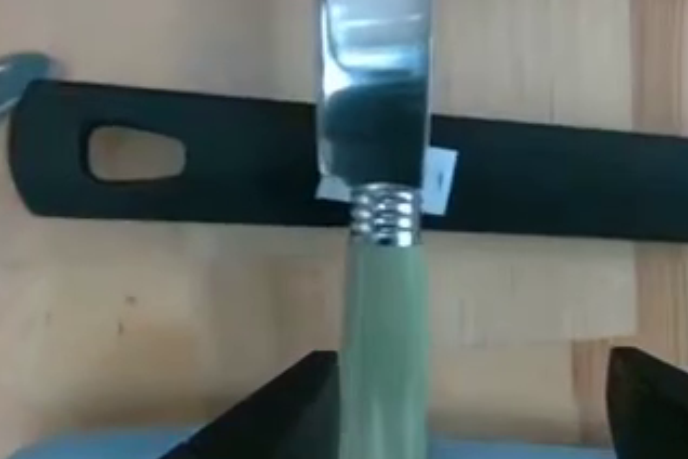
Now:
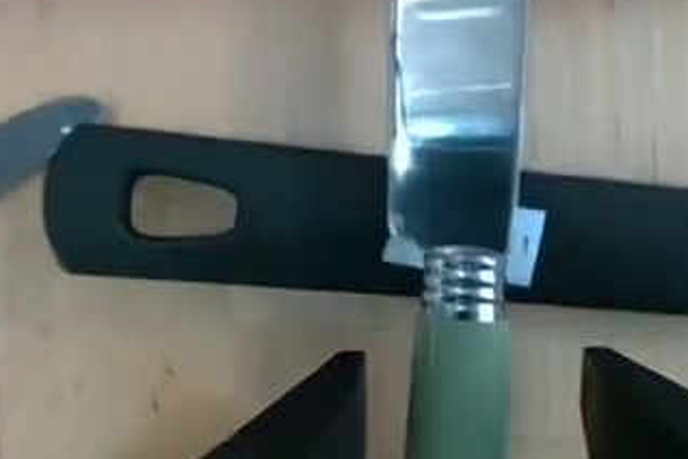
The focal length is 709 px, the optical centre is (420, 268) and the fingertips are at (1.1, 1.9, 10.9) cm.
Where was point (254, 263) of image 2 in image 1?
[202, 202]
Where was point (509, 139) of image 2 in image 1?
[423, 81]
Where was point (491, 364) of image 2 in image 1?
[408, 282]
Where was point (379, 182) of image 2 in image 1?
[309, 128]
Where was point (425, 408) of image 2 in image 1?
[356, 330]
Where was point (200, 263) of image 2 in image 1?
[154, 204]
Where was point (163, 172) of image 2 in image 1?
[116, 122]
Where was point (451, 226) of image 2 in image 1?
[374, 165]
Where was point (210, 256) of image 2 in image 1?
[163, 197]
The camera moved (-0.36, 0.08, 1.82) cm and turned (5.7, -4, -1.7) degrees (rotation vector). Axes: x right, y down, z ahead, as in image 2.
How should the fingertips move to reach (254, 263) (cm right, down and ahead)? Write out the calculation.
Same point in image 1: (202, 202)
Lens distortion: small
Corrected for the turn = (202, 202) rotated by (-5.7, 4, 1.7) degrees = (257, 268)
Shift in y = 268 - 263 = 5 px, too small to triangulate
Depth ≈ 11.3 cm
Right of the camera = (x - centre x) × depth / focal length = (254 - 420) × 11.3 / 709 = -2.6 cm
Down from the camera = (y - centre y) × depth / focal length = (263 - 268) × 11.3 / 709 = -0.1 cm
Offset = (right, down, depth) - fingertips = (-2.6, -0.1, 11.3) - (1.1, 1.9, 10.9) = (-3.7, -2.0, 0.4) cm
Between the fingers? maybe
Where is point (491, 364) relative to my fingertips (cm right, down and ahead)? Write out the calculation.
Same point in image 1: (408, 282)
Lens distortion: small
Corrected for the turn = (408, 282) rotated by (-5.7, 4, 1.7) degrees = (456, 353)
Shift in x = 456 - 491 = -35 px
Pixels from centre = 456 - 420 = 36 px
Depth = (focal length × move right - pixels from centre × move ahead) / shift = (709 × (-0.36) - 36 × 1.82) / (-35) = (-255.24 - 65.52) / (-35) = -320.76 / (-35) = 9.2 cm
Right of the camera = (x - centre x) × depth / focal length = (491 - 420) × 9.2 / 709 = 0.9 cm
Down from the camera = (y - centre y) × depth / focal length = (364 - 268) × 9.2 / 709 = 1.2 cm
Offset = (right, down, depth) - fingertips = (0.9, 1.2, 9.2) - (1.1, 1.9, 10.9) = (-0.2, -0.7, -1.7) cm
Between the fingers? maybe
